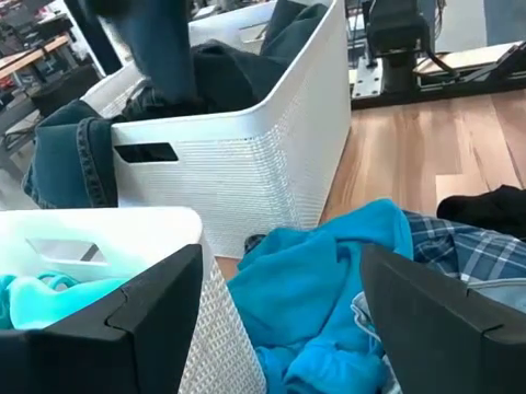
Is the blue garment at (x=328, y=278) positioned to the left or right of the gripper in this frame?
right
Would the gripper still be short of the blue garment at (x=328, y=278) after advancing 0.09 m in the direction it points? True or false?
true
Per the end effector's camera, does it need to go up or down to point at the blue garment at (x=328, y=278)?
Head down to aim at the blue garment at (x=328, y=278).
